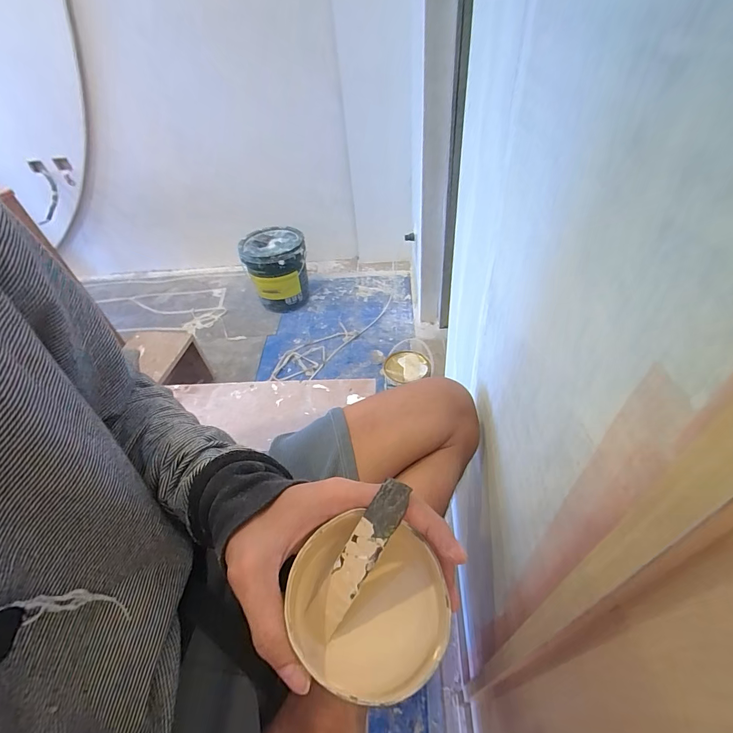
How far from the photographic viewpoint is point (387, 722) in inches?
31.22

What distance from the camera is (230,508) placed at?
0.232m

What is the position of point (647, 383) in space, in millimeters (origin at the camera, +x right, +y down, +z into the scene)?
(135, 8, 179)

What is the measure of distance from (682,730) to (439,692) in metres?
0.894

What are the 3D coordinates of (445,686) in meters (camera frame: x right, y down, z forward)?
(0.175, 0.709, 0.826)

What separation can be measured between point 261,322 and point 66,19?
1.268 meters

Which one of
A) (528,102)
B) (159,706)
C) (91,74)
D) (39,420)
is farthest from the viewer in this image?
(91,74)

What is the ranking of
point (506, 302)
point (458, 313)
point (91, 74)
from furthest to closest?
1. point (91, 74)
2. point (458, 313)
3. point (506, 302)

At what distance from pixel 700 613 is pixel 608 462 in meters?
0.084

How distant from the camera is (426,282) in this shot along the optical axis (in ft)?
5.416

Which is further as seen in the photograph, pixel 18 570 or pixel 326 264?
pixel 326 264

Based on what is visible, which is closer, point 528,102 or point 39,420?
point 39,420

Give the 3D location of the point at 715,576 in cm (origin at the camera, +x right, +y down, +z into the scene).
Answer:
(12.4, 7.4, 13.2)

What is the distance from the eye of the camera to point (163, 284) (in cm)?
204.4

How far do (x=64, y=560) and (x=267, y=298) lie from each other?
160.4cm

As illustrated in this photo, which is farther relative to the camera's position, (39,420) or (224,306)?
(224,306)

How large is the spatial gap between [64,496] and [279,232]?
5.389 feet

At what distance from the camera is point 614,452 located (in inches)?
8.14

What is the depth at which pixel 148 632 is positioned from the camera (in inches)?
10.46

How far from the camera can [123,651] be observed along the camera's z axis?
0.837 feet

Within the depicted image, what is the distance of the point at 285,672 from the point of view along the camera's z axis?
0.179m

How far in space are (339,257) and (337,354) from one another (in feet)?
2.363

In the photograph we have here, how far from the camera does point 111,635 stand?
0.832ft
